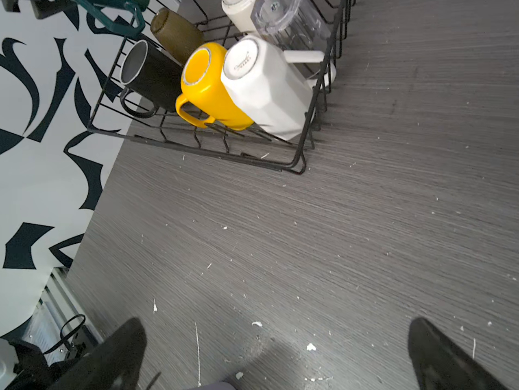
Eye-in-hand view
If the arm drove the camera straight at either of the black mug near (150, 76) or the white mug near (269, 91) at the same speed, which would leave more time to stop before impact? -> the black mug
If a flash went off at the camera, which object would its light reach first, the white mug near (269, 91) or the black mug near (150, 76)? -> the white mug
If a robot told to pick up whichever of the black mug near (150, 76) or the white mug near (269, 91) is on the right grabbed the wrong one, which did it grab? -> the black mug
